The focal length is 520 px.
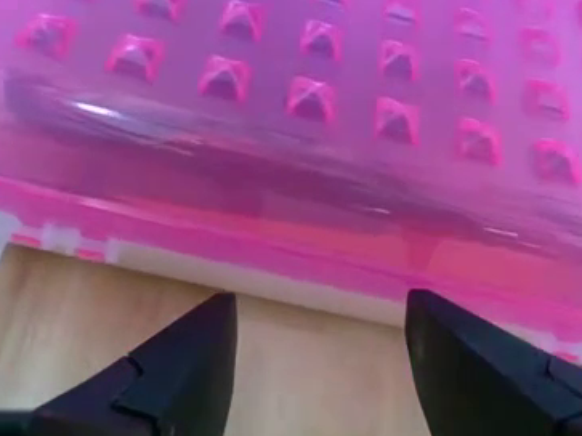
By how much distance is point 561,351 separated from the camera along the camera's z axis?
0.126 meters

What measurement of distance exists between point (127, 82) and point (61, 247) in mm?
41

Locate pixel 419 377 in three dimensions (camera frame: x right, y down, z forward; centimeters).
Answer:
(2.4, 3.0, 9.9)

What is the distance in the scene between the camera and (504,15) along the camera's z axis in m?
0.124

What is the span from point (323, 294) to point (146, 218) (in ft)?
0.144

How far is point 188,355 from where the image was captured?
0.075 m

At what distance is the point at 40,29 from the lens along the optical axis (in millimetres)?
95

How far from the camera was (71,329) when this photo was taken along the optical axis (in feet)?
0.429

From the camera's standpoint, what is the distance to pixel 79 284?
0.449ft

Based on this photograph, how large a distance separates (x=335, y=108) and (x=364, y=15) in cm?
2.8

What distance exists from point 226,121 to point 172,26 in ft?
0.082

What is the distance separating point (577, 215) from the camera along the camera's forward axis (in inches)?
3.94

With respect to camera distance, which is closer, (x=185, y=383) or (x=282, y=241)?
(x=185, y=383)

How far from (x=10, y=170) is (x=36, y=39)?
2.5 centimetres

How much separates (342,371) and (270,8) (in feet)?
0.304

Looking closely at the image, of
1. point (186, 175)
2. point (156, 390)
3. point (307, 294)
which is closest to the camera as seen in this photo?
point (156, 390)

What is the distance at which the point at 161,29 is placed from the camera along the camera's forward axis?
0.101m

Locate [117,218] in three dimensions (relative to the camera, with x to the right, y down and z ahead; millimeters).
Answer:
(-35, 0, 103)

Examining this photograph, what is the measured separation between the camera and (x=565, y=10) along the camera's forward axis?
0.129 metres

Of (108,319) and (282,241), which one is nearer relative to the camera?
(282,241)

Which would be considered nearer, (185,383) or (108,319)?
(185,383)

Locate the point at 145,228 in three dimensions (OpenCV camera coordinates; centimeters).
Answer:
(-2.9, 0.2, 10.4)

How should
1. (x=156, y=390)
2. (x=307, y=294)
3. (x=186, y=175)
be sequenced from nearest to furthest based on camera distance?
(x=156, y=390)
(x=186, y=175)
(x=307, y=294)
